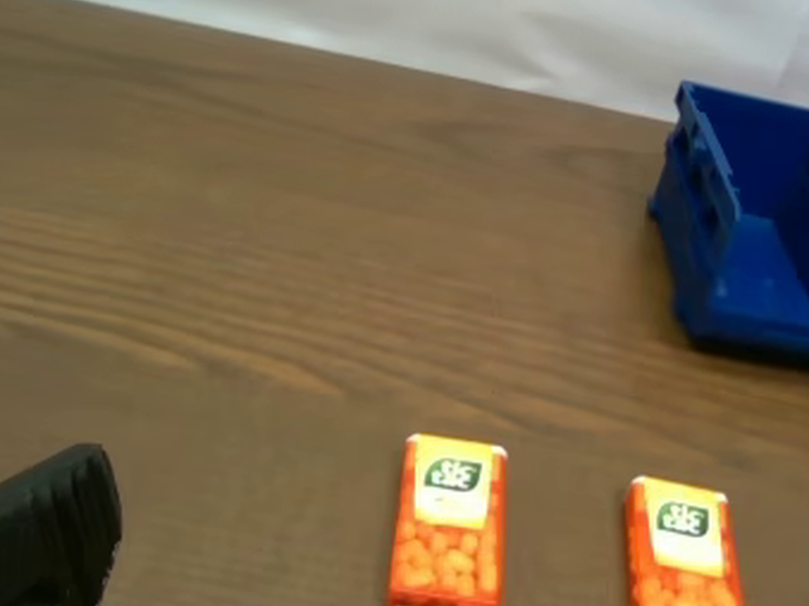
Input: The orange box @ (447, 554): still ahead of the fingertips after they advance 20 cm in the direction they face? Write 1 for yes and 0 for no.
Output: 0
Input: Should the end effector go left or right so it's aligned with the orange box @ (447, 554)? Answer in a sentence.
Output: Aligning the TCP with the orange box @ (447, 554) requires a shift to the left.
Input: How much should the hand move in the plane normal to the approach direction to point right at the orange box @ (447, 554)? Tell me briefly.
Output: You'd move 1.6 cm to the left and 14.3 cm down.
